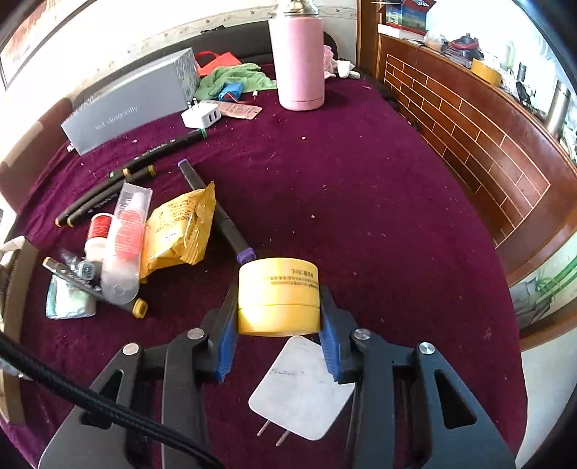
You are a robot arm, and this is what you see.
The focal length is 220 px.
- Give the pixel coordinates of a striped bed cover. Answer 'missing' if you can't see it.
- missing
- Where in the image do you see a white plug adapter, and how far from the camera (in inches)? Answer 'missing' if you can't see it.
- [301, 393], 3.9 inches
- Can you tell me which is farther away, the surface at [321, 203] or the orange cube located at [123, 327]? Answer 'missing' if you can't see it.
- missing
- dist the yellow tape roll located at [278, 299] to the surface at [254, 272]? Measure in inches. Answer 'missing' if you can't see it.
- 0.7 inches.
- How far does the surface at [242, 177] lie from the point of view of this shot? Measure in inches.
- 8.1 inches.
